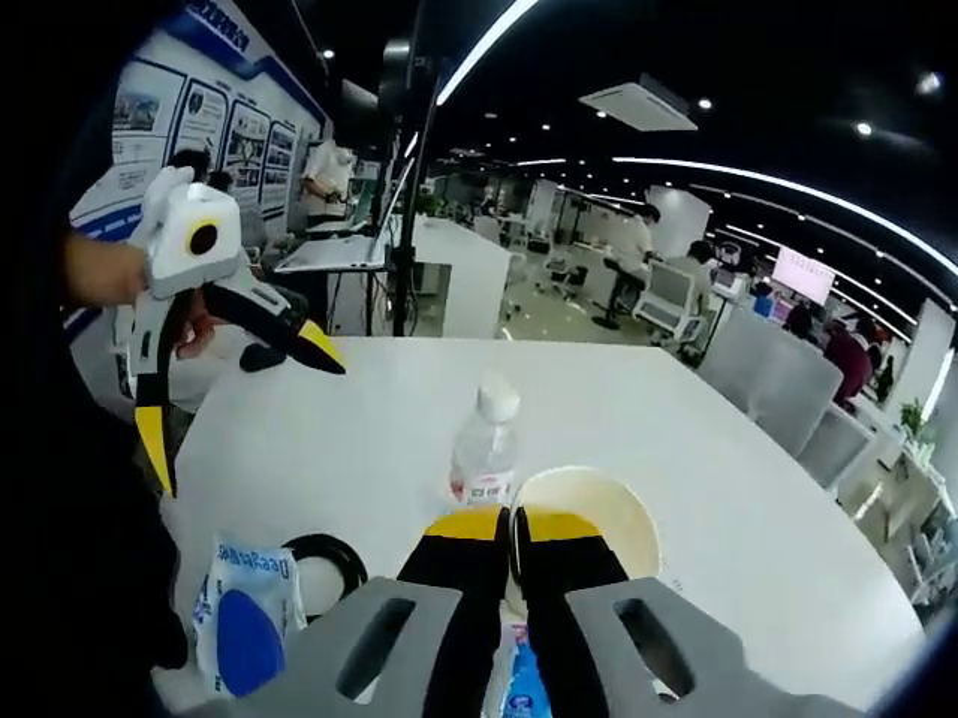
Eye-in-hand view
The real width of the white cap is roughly 4.2cm.
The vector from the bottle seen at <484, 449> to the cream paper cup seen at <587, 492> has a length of 16.6cm.
